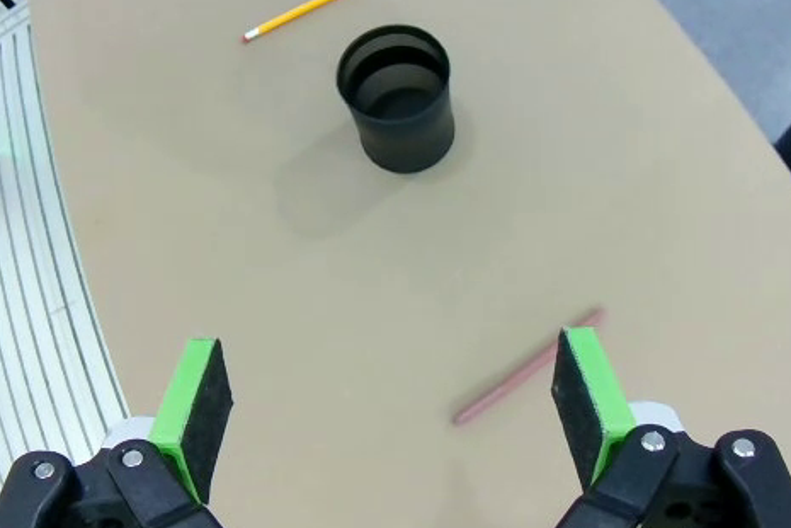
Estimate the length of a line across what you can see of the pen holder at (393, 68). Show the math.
Physical span ~ 11.8 cm
Edges: (390, 26), (399, 172)
Span in the image = sqrt((399 - 390)**2 + (172 - 26)**2) = 146 px
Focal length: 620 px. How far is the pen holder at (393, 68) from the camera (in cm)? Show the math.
Distance = focal length * physical span / span in the image = 620 * 11.8 / 146 = 50.1 cm
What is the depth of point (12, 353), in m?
0.653
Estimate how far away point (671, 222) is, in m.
0.468
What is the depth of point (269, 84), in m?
0.571
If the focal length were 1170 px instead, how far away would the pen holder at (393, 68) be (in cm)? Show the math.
Distance = focal length * physical span / span in the image = 1170 * 11.8 / 146 = 94.6 cm
